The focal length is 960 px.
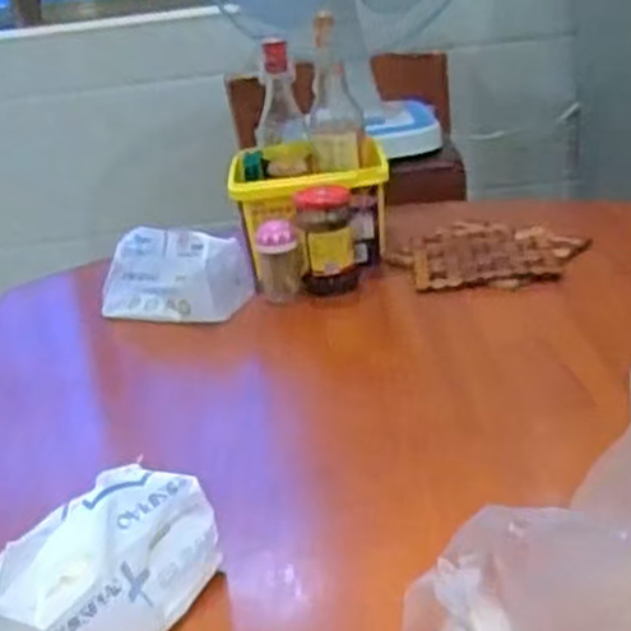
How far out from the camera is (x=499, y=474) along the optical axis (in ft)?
2.291

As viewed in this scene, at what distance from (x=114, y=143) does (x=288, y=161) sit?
3.397 ft

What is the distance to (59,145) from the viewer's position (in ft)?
7.026

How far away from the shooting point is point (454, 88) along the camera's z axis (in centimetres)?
202.6

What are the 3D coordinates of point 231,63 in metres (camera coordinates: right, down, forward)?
(-0.179, -0.539, 2.058)

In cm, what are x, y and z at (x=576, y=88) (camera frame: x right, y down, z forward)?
(53.8, -46.7, 196.5)

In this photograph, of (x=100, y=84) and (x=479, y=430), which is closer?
(x=479, y=430)

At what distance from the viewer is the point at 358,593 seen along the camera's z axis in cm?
61.2

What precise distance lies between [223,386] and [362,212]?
12.97 inches

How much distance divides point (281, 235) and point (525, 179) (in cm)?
113.6

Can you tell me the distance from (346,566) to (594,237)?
0.647m

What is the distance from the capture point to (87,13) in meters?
2.019

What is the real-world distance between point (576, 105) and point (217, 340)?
1.230m

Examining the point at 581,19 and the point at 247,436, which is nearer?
the point at 247,436

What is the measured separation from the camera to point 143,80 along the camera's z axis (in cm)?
209.1

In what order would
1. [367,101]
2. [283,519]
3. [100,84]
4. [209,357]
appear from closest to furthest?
[283,519] → [209,357] → [367,101] → [100,84]

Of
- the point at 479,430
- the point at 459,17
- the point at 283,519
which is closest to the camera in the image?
the point at 283,519

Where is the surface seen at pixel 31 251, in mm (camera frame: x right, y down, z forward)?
(-642, -144, 2187)

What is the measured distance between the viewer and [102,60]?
6.788 feet

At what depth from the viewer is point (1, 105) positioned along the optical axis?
6.869ft

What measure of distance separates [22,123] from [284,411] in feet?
4.873

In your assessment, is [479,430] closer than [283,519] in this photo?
No

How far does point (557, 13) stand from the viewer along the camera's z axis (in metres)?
1.915
